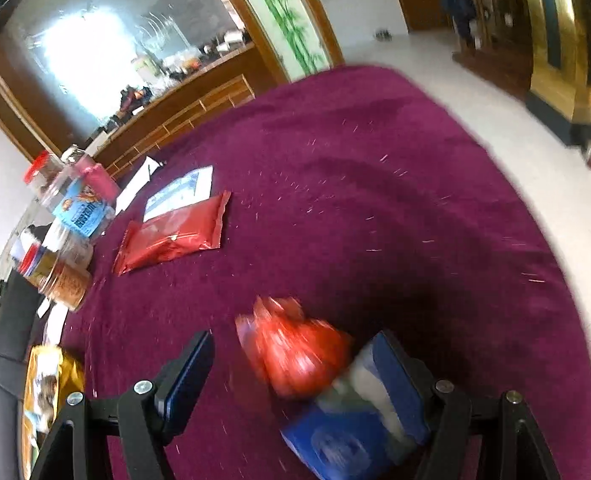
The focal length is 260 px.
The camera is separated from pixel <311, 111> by 13.7 in.
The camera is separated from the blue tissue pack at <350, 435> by 3.7 in.
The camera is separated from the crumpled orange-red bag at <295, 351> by 5.0 in.
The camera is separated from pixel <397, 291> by 6.2 in.
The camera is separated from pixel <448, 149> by 8.2 in.
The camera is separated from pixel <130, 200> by 17.6 in.
